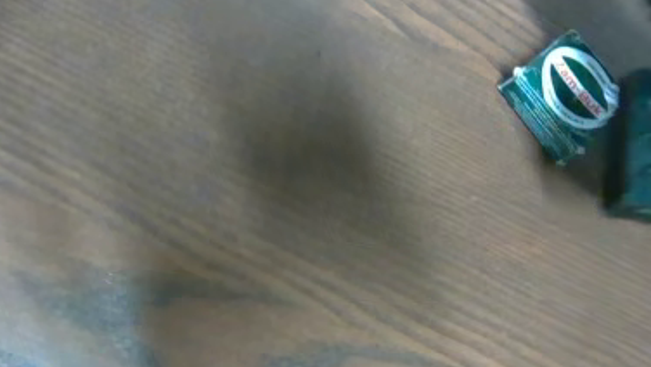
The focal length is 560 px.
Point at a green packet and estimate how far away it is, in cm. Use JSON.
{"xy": [560, 90], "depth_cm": 33.9}
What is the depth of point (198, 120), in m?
0.294
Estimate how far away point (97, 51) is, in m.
0.287
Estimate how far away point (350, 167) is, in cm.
31.3
